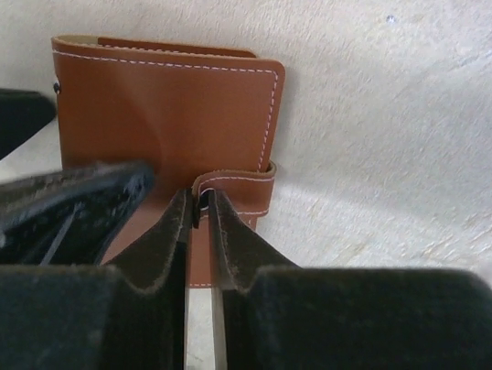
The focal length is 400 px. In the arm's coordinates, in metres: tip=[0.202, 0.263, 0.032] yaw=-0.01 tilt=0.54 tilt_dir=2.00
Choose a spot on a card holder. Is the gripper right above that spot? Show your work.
Card holder: at (169, 104)
Going straight down, the gripper lands at: (214, 170)
Gap right in the picture ≈ -0.011 m
Gap up in the picture ≈ 0.035 m
Picture right, in the arm's axes = (cos(yaw), sin(yaw)) = (cos(-0.01), sin(-0.01)) = (1.000, -0.010)
Picture up, in the arm's axes = (-sin(yaw), cos(yaw)) = (0.010, 1.000)
Move = gap right × picture right + gap up × picture up = -0.011 × (1.000, -0.010) + 0.035 × (0.010, 1.000) = (-0.011, 0.035) m
Goal = tip + move = (0.202, 0.263) + (-0.011, 0.035) = (0.191, 0.298) m
Length of the move = √((-0.011)² + 0.035²) = 0.037 m
Lined up (within 0.02 m)? 0.037 ≥ 0.02, so no
